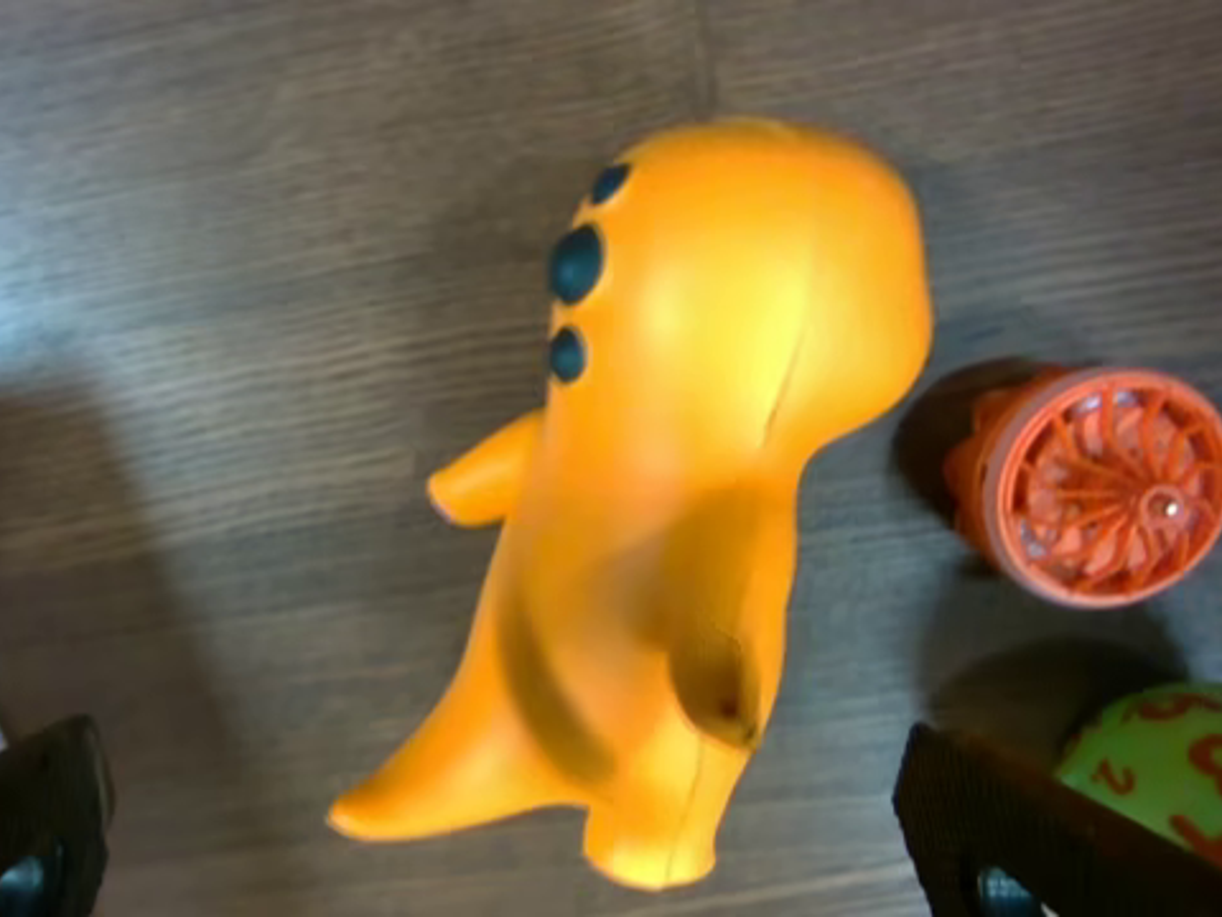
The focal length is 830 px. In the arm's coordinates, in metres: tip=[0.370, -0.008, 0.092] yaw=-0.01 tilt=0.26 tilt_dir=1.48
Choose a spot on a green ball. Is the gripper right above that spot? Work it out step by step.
Green ball: at (1213, 760)
Where the gripper would land: (518, 603)
Gap right in the picture ≈ 0.135 m
Gap up in the picture ≈ -0.034 m
Picture right, in the arm's axes = (cos(yaw), sin(yaw)) = (cos(-0.01), sin(-0.01)) = (1.000, -0.010)
Picture up, in the arm's axes = (-sin(yaw), cos(yaw)) = (0.010, 1.000)
Move = gap right * picture right + gap up * picture up = 0.135 * (1.000, -0.010) + (-0.034) * (0.010, 1.000) = (0.135, -0.035) m
Target = tip + move = (0.370, -0.008) + (0.135, -0.035) = (0.505, -0.043) m
Length of the move = sqrt(0.135^2 + (-0.035)^2) = 0.139 m
Lined up (within 0.02 m)? 0.139 >= 0.02, so no
